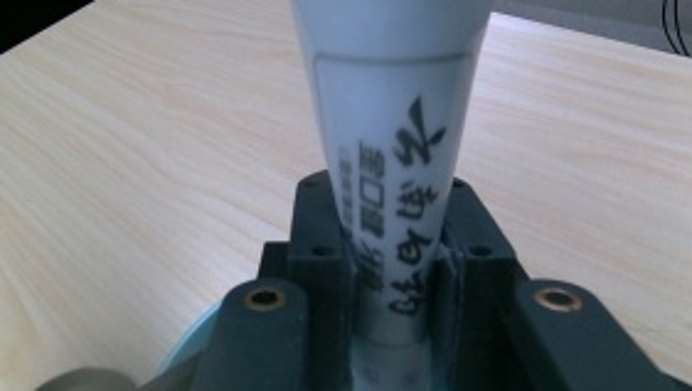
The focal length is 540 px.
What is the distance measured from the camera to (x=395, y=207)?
7.8cm

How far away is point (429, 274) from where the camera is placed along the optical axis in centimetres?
8.5

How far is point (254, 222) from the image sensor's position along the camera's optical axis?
277 millimetres

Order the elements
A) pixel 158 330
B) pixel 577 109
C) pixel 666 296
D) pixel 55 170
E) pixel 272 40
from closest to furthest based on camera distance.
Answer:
pixel 666 296
pixel 158 330
pixel 577 109
pixel 55 170
pixel 272 40

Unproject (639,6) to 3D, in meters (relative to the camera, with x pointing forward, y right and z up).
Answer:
(1.292, 0.707, 0.458)

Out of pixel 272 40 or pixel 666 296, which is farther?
pixel 272 40

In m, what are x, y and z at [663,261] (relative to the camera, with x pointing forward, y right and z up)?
(0.231, 0.135, -0.028)

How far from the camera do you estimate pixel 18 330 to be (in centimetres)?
25.3

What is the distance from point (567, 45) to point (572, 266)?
6.67 inches

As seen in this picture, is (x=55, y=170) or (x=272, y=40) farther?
(x=272, y=40)

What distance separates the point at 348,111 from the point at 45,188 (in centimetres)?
31.1

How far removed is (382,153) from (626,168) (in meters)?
0.236

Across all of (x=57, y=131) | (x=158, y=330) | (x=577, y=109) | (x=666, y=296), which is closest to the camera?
(x=666, y=296)

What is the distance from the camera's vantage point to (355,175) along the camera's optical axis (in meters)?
0.077

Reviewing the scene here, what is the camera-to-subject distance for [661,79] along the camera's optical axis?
0.308 meters

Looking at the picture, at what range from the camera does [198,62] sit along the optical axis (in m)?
0.390

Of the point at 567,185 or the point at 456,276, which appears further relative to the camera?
the point at 567,185

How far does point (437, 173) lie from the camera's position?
3.02 inches

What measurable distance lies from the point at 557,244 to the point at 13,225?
29.3 centimetres

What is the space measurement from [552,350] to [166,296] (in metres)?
0.223

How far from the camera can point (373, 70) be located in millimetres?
66

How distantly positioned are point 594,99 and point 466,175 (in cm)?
9.3

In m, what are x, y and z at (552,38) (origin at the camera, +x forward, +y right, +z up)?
(0.348, 0.134, 0.102)
